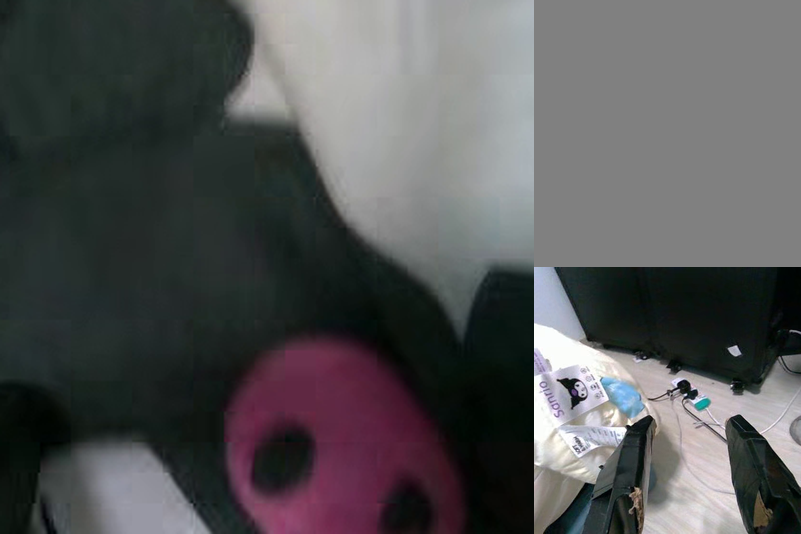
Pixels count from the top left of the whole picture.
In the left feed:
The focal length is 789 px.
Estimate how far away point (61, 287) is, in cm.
10.4
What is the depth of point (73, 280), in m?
0.104
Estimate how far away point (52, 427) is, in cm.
10.4
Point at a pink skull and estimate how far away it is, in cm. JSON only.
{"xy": [339, 470], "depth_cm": 9.1}
